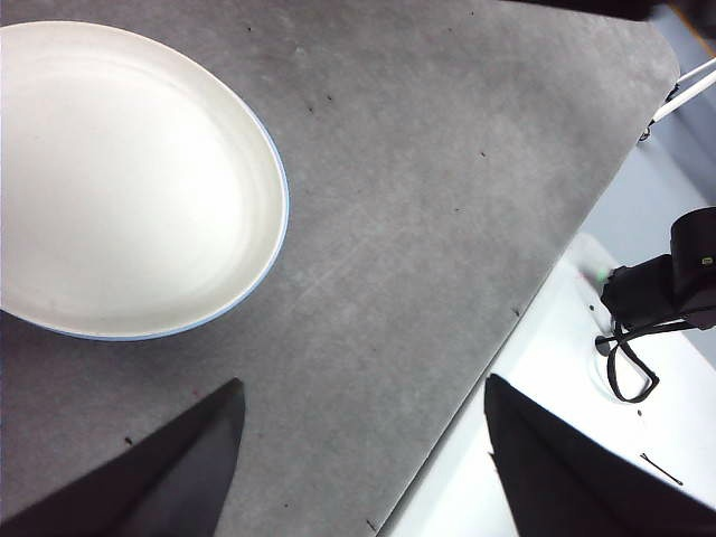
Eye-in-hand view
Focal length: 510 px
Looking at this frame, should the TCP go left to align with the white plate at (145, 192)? yes
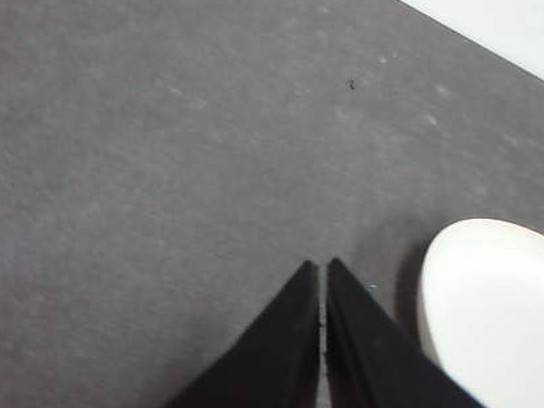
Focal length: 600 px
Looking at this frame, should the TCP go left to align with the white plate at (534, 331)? no
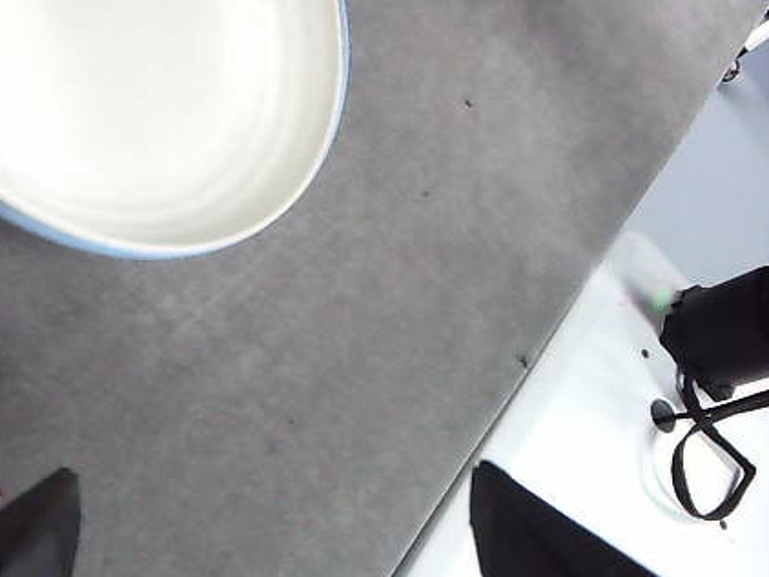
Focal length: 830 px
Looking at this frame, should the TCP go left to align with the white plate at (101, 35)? yes
